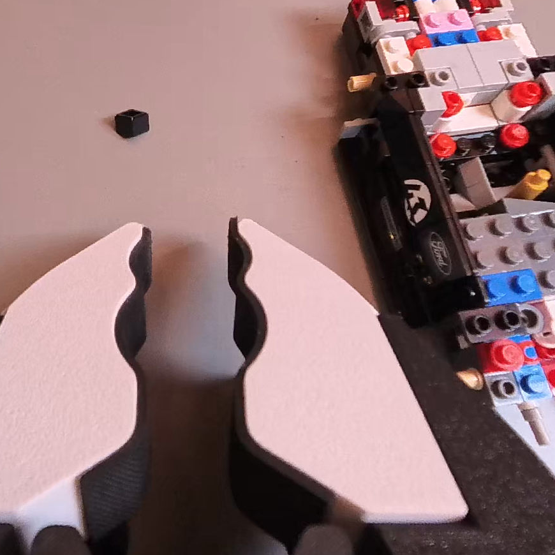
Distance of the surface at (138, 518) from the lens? Approximately 5.1 in.
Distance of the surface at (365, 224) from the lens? Approximately 6.6 in.
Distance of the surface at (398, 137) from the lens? Approximately 6.0 in.
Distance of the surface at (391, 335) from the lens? Approximately 3.7 in.
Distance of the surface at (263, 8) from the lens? Approximately 7.4 in.
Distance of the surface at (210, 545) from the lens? Approximately 5.2 in.
